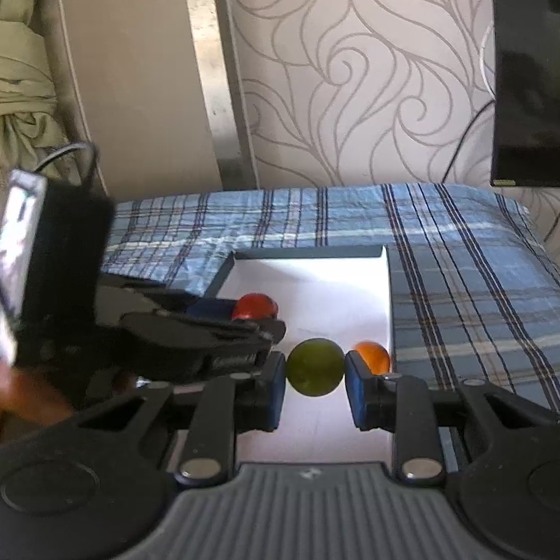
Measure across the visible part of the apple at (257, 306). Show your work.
Actual span ≈ 3.3 cm
Edge pixels: (235, 306), (277, 306)
Apparent span = 277 - 235 = 42 px
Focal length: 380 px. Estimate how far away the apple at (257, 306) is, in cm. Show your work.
Distance from the camera = focal length * actual span / apparent span = 380 * 3.3 / 42 = 29.9 cm
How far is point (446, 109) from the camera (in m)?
0.633
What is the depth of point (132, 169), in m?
0.703
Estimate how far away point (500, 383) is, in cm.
26.3
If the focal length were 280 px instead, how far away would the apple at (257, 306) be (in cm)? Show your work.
Distance from the camera = focal length * actual span / apparent span = 280 * 3.3 / 42 = 22.0 cm
